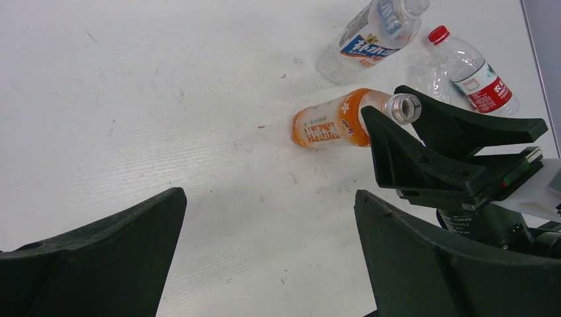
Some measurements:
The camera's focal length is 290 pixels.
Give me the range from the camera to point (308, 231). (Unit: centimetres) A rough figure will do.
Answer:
The estimated depth of point (308, 231) from the camera is 46 cm.
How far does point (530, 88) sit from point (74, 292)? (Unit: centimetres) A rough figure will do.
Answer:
The segment joining point (74, 292) and point (530, 88) has a length of 90 cm.
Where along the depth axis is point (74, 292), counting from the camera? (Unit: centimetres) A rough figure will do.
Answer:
In camera coordinates, point (74, 292) has a depth of 7 cm.
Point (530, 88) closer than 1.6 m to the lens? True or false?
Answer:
True
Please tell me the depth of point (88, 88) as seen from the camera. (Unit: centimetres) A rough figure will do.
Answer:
In camera coordinates, point (88, 88) has a depth of 37 cm.
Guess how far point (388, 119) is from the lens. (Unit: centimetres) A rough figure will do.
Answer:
From where the picture was taken, point (388, 119) is about 26 cm away.
